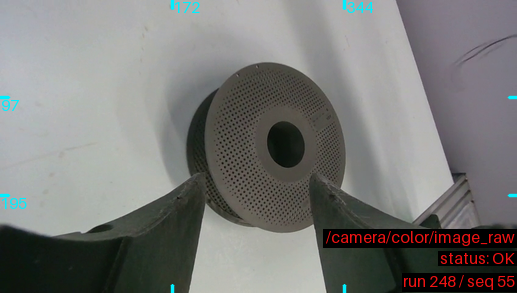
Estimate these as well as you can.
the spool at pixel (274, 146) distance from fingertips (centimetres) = 19
